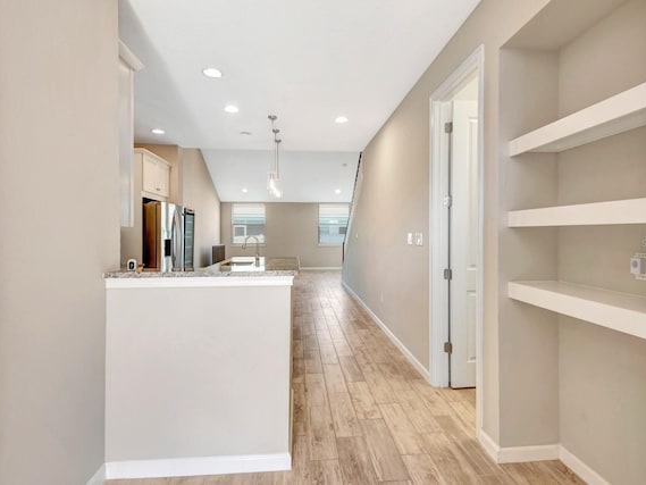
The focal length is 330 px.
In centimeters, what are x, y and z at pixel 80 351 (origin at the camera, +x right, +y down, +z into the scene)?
(-110, 49, 151)

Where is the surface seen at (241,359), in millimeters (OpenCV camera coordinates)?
(-431, 618, 1762)

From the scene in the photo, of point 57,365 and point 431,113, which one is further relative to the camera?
point 431,113

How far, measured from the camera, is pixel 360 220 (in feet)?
19.6

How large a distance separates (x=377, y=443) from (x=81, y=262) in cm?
187

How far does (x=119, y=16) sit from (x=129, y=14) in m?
0.09

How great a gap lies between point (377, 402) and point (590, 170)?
6.53 feet

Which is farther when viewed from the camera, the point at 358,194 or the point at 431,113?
the point at 358,194

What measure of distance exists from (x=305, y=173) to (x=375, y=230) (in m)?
4.19

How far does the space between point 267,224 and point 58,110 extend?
30.3ft

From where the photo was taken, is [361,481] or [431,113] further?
[431,113]

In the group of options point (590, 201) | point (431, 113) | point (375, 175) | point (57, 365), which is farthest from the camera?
point (375, 175)

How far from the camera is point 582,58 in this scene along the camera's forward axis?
65.5 inches

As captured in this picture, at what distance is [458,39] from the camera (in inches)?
89.1

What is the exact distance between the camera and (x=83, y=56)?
1.52 m

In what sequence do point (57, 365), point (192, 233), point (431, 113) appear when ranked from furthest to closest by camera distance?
point (192, 233), point (431, 113), point (57, 365)

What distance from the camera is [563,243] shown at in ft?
5.89

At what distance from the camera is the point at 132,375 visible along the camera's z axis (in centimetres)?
172

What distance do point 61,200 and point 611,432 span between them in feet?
8.69

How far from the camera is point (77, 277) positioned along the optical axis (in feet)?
4.86

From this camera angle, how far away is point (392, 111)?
3.79 meters

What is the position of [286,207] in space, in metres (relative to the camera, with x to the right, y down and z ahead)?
(-1.15, -1.12, 10.60)

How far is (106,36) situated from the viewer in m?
1.72
